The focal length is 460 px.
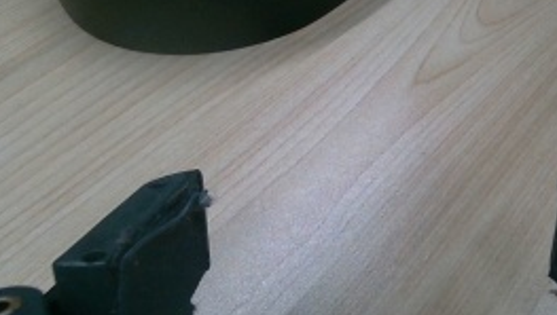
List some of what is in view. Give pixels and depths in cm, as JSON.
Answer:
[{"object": "light wooden tabletop", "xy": [397, 108], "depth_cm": 15.9}]

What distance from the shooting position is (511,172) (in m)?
0.137

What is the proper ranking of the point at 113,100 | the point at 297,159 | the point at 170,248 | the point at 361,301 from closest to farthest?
1. the point at 170,248
2. the point at 361,301
3. the point at 297,159
4. the point at 113,100

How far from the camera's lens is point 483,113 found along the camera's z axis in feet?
0.503

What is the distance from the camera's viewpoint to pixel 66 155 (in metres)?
0.166

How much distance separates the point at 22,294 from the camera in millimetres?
69

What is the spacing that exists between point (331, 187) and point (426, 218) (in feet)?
0.101

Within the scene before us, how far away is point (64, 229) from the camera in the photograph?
0.482 feet

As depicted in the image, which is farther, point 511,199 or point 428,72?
point 428,72

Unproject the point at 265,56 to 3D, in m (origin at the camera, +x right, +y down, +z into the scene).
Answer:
(-0.004, -0.040, 0.185)

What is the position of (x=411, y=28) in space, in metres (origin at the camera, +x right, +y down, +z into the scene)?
(0.055, -0.053, 0.186)

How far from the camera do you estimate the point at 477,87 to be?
16.1 cm

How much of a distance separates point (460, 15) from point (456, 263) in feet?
0.374

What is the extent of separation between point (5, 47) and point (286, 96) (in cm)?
12.5

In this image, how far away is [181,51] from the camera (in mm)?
191

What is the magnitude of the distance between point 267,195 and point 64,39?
124 mm

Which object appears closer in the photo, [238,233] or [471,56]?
[238,233]

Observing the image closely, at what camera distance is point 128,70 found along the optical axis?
19.0 centimetres
